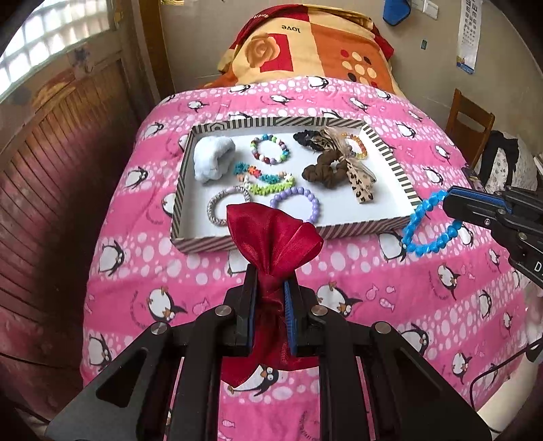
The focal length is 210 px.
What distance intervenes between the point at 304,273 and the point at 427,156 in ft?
1.31

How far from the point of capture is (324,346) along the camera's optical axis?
0.199 ft

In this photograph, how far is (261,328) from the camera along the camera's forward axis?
0.330ft

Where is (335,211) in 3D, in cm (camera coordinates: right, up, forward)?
(9.0, 1.4, 27.1)

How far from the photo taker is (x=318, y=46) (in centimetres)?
43.0

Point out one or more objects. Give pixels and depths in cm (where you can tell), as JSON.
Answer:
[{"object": "red pouch", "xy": [271, 237], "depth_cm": 11.3}, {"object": "silver bracelet", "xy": [217, 207]}]

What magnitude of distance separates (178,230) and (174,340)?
180mm

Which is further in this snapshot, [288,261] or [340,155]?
[340,155]

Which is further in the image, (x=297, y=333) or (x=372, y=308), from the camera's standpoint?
(x=372, y=308)

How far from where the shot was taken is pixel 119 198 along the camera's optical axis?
0.882ft

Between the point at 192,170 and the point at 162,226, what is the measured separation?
9.7cm

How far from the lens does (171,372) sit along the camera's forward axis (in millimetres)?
55

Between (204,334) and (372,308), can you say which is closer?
(204,334)

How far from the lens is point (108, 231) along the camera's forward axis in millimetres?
240

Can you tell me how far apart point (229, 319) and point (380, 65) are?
0.75 metres

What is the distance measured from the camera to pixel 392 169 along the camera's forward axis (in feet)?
0.96

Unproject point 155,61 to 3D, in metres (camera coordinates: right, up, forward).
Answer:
(-0.382, 0.545, 0.471)

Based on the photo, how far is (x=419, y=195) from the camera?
0.972 feet
